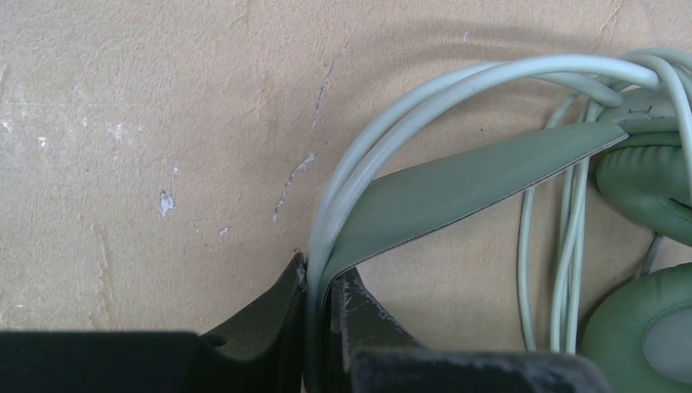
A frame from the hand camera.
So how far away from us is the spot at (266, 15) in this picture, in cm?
15.4
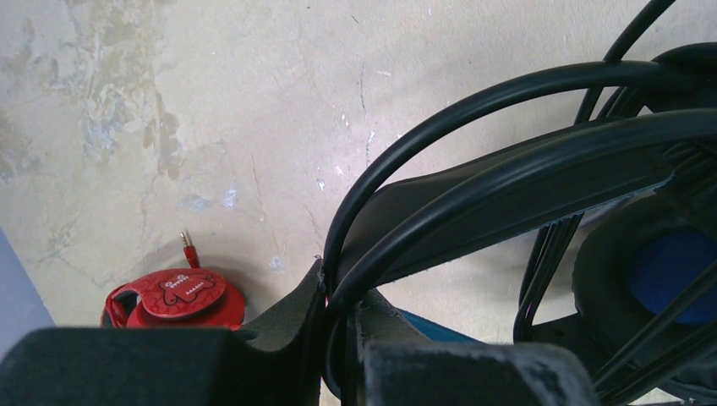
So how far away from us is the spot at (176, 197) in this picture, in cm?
33.0
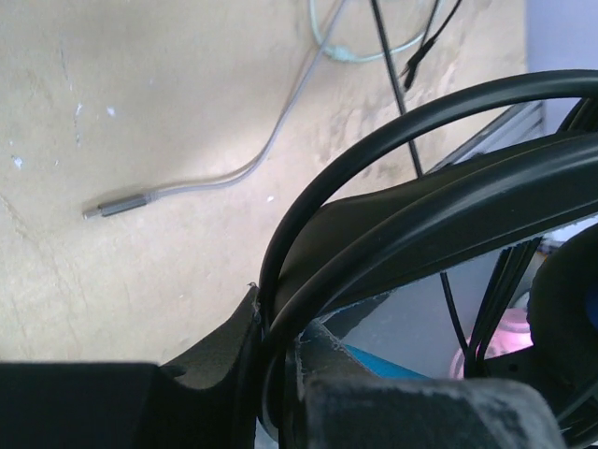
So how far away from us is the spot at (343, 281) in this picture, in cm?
9.3
